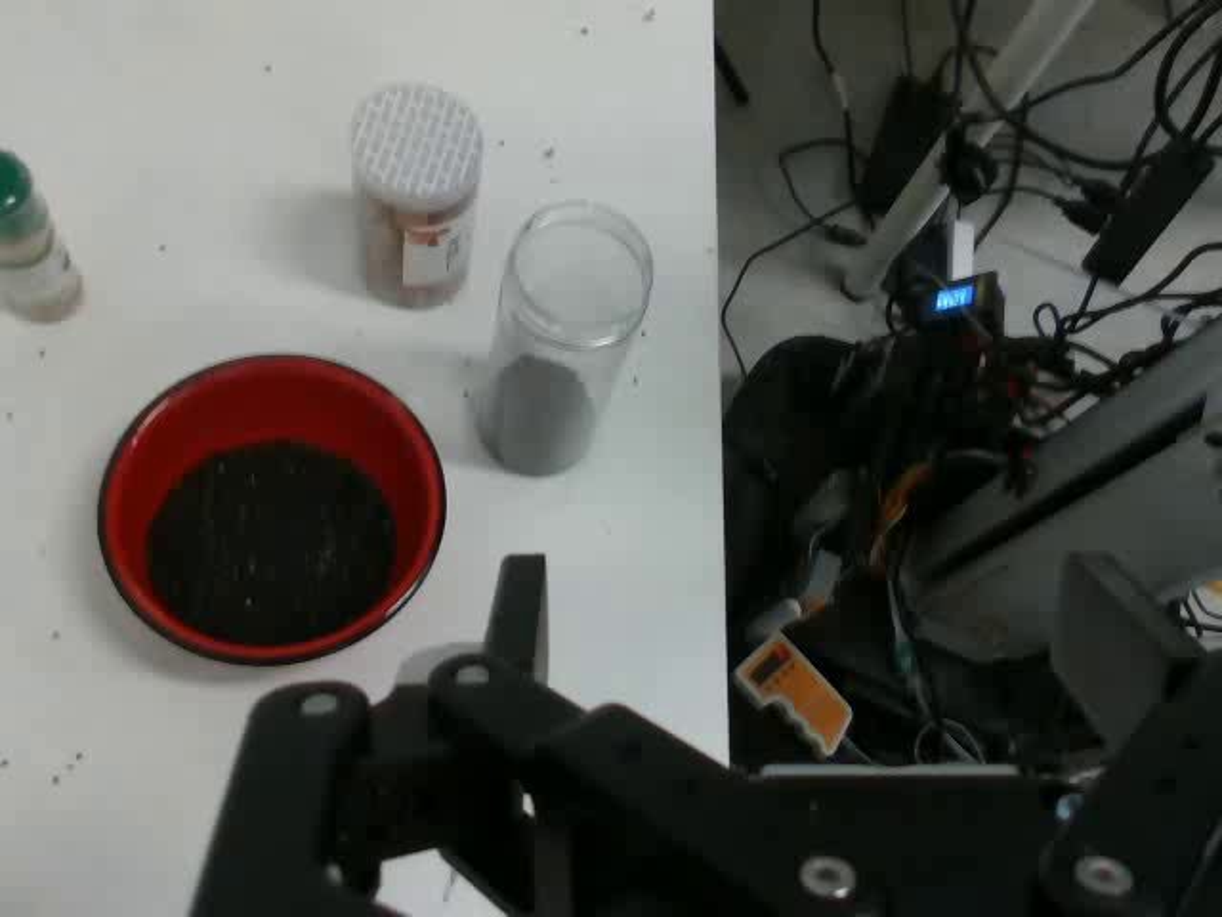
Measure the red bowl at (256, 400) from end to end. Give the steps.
Real size ≈ 15.5 cm
Edge pixels: (100, 510), (443, 510)
Size in pixels = 443 - 100 = 343 px
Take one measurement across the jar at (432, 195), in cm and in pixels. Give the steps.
Real size ≈ 6.0 cm
Edge pixels: (356, 195), (476, 195)
Size in pixels = 476 - 356 = 120 px
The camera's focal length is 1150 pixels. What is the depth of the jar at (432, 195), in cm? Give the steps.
Distance from the camera = focal length · real size / size in pixels = 1150 · 6.0 / 120 = 57.5 cm
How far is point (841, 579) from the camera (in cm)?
93.9
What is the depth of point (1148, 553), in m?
0.72
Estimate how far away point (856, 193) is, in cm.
142.6
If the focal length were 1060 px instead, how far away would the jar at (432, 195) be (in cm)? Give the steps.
Distance from the camera = focal length · real size / size in pixels = 1060 · 6.0 / 120 = 53.0 cm
